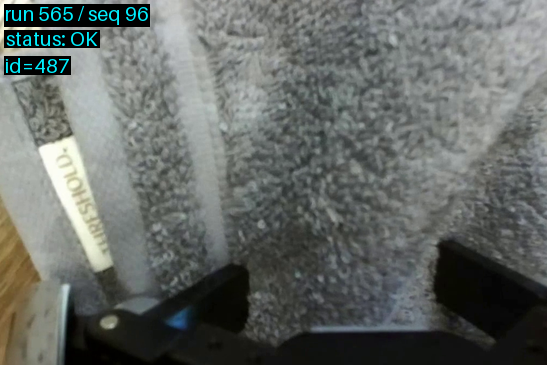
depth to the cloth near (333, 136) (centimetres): 12
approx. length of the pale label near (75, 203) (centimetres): 4
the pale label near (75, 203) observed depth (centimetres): 12
